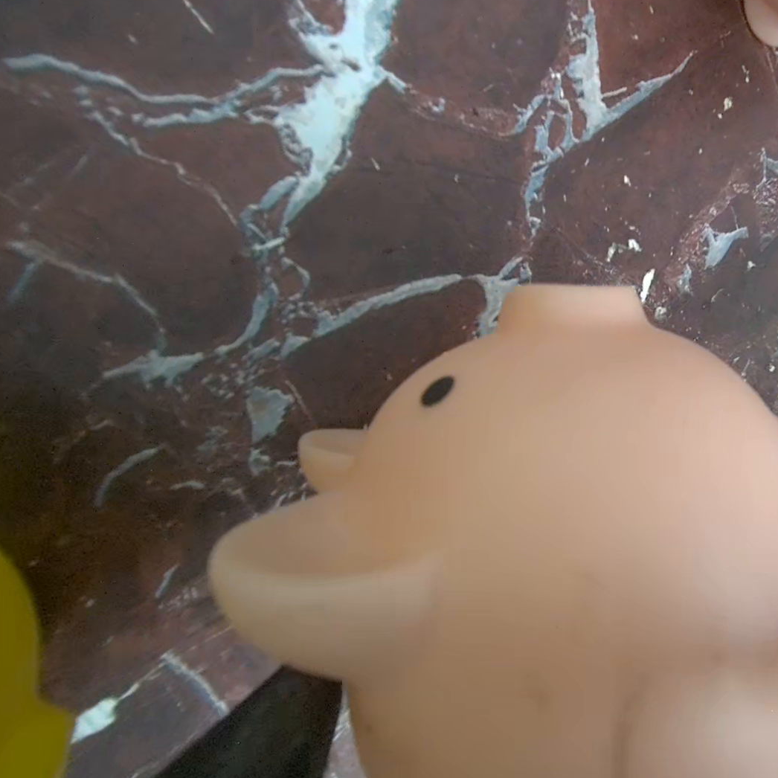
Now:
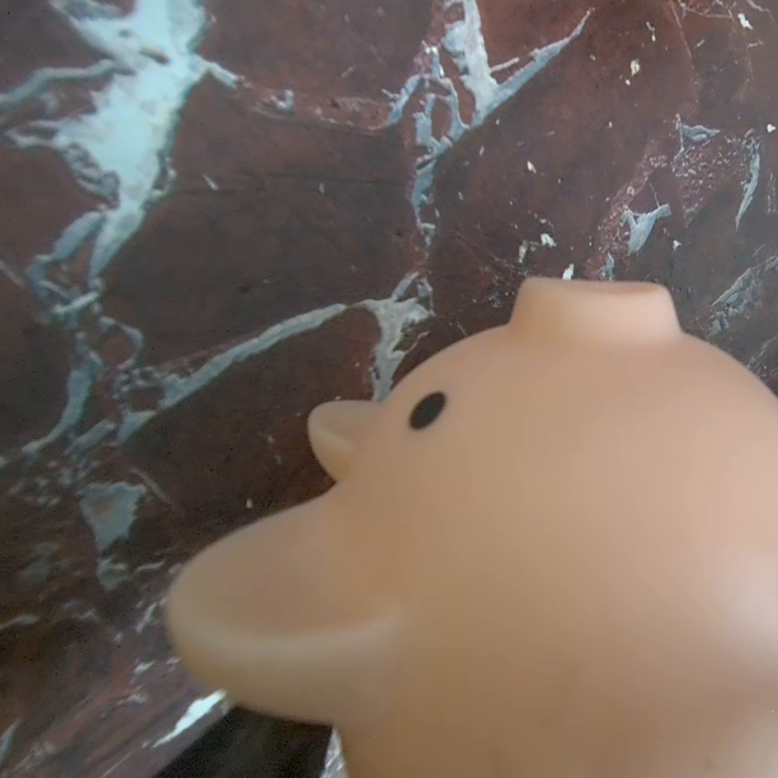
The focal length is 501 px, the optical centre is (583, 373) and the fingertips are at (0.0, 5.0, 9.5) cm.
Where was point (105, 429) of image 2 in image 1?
[273, 345]
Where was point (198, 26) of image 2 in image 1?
[384, 44]
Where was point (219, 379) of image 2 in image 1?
[359, 321]
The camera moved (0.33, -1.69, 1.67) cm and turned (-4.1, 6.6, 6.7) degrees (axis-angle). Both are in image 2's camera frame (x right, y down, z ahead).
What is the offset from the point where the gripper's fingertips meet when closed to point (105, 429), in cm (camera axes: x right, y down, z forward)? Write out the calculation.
Match in image 1: (273, 345)
Lens distortion: small
Without the rotation = (273, 345) rotated by (4.1, -6.6, -6.7) degrees = (182, 348)
Shift in y = 348 - 429 = -81 px
Pixels from centre = 348 - 373 = -25 px
Depth = (focal length × move down - pixels from centre × move ahead) / shift = (501 × (-1.69) - (-25) × 1.67) / (-81) = (-846.69 - (-41.75)) / (-81) = -804.94 / (-81) = 9.9 cm
Right of the camera = (x - centre x) × depth / focal length = (105 - 583) × 9.9 / 501 = -9.4 cm
Down from the camera = (y - centre y) × depth / focal length = (429 - 373) × 9.9 / 501 = 1.1 cm
From the fingertips = (right, down, depth) - fingertips = (-9.4, 1.1, 9.9) - (0.0, 5.0, 9.5) = (-9.4, -3.9, 0.4) cm
Between the fingers? no
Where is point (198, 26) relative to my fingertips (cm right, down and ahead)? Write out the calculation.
Match in image 1: (384, 44)
Lens distortion: small, but non-square pixels can throw off triangulation
Estimated depth ≈ 11.3 cm
Right of the camera ≈ -8.7 cm
Down from the camera ≈ -7.4 cm
From the fingertips = (right, down, depth) - fingertips = (-8.7, -7.4, 11.3) - (0.0, 5.0, 9.5) = (-8.7, -12.4, 1.8) cm
Between the fingers? no
